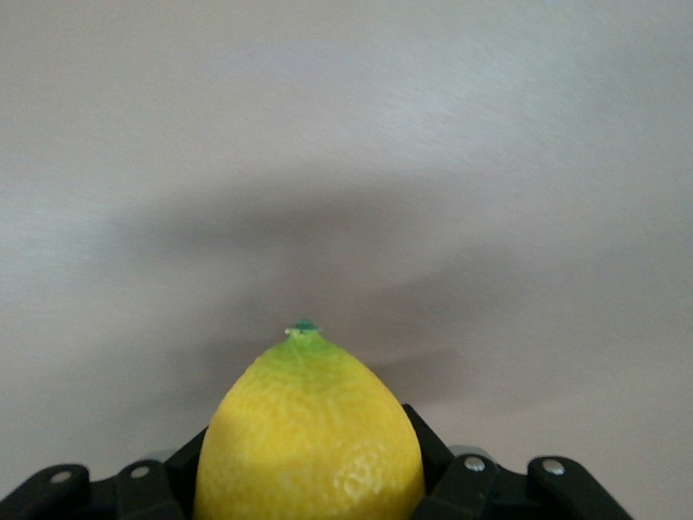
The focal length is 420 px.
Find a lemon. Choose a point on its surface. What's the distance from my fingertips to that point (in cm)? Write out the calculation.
Where the fingertips would meet: at (321, 414), depth ≈ 16.4 cm
Lemon: at (311, 439), depth ≈ 9.9 cm
Ahead = object depth - fingertip depth = 9.9 - 16.4 = -6.5 cm
Right of the fingertips ≈ 0.2 cm
Down from the fingertips ≈ -1.8 cm
Straight-line distance = sqrt(ahead^2 + right^2 + down^2) = sqrt((-6.5)^2 + 0.2^2 + (-1.8)^2) = 6.7 cm
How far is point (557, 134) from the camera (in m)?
0.171
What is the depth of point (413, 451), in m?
0.110
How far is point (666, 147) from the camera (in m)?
0.171
